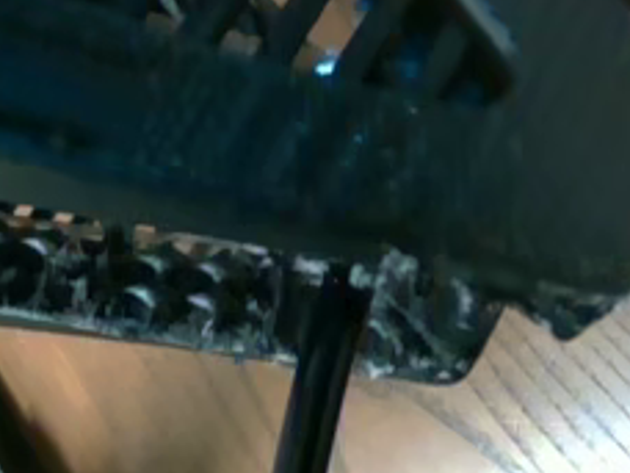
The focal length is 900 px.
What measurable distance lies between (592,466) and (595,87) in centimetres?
25.1

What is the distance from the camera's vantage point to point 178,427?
403 mm

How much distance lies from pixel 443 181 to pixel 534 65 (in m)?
0.010

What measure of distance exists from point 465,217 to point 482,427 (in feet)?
0.880

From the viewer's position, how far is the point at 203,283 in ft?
0.319

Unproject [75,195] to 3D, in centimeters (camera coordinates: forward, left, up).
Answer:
(5.1, 1.4, 0.2)

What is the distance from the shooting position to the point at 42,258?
0.097m

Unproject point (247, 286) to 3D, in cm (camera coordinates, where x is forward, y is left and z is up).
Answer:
(9.8, 0.8, -0.6)

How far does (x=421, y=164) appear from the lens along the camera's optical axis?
0.055m

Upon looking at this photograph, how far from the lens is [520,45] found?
59mm

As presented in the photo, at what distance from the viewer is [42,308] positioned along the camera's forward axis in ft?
0.317

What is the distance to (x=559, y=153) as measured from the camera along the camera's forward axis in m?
0.058

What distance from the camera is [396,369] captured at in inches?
4.02

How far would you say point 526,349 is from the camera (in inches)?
11.88

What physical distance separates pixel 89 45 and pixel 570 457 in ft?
0.894

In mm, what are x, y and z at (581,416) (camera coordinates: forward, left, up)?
(289, -85, -58)
